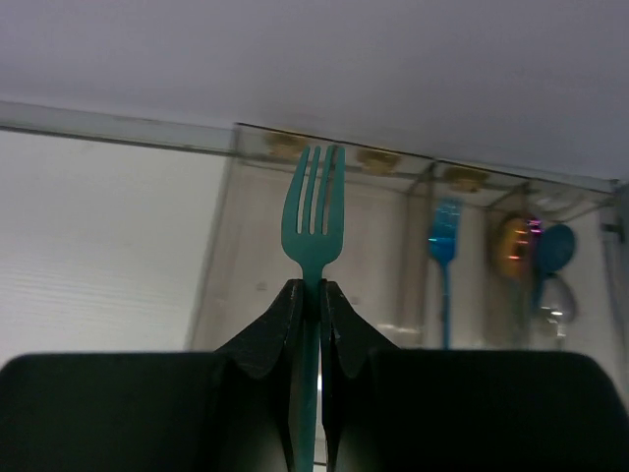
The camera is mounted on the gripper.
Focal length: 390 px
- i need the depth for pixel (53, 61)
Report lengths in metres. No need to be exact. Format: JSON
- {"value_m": 0.29}
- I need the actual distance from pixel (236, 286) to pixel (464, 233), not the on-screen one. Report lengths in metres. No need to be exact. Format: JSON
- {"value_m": 0.21}
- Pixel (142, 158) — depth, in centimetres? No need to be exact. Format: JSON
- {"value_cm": 35}
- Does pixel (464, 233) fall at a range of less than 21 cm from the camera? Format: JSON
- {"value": false}
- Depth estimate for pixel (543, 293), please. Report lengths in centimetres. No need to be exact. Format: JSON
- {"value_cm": 34}
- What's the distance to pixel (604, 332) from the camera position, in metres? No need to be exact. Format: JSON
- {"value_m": 0.34}
